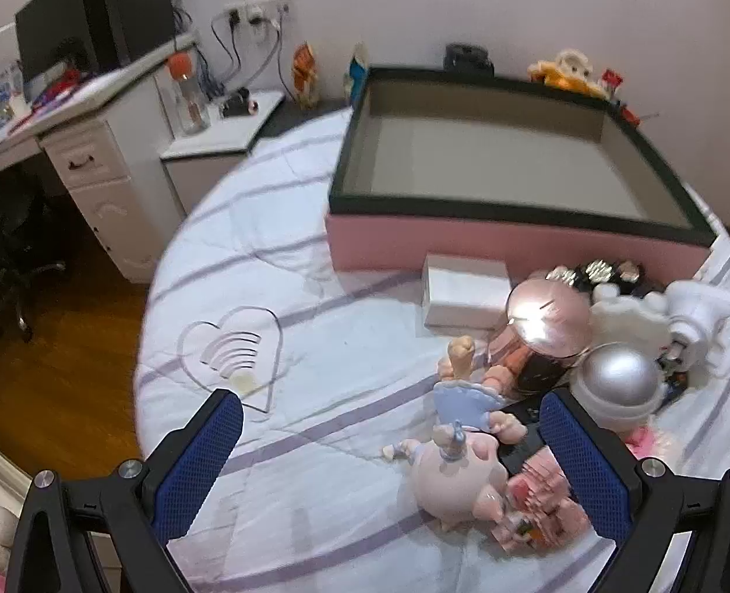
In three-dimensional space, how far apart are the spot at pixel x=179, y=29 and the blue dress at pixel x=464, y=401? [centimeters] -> 136.3 cm
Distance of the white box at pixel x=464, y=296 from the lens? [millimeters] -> 189 mm
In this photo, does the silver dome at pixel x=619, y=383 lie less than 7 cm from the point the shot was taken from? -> No
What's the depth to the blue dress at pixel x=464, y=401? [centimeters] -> 14.6 cm
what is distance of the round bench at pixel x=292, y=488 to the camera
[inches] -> 5.9 in
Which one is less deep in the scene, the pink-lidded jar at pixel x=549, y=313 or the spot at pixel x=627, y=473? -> The spot at pixel x=627, y=473
